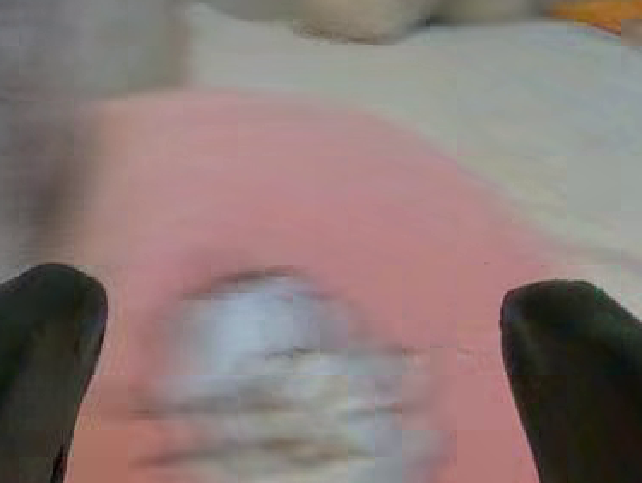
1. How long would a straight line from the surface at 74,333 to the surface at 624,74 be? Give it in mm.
Close to 1021 mm.
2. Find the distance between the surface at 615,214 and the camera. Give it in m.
The camera is 0.603 m from the surface at 615,214.
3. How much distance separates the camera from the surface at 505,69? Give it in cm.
Roughly 95.4 cm.
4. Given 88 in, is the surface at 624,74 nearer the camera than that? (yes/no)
yes
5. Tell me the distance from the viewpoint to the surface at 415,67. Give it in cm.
93.0 cm or so.
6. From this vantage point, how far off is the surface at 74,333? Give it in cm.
Estimated at 8.8 cm.
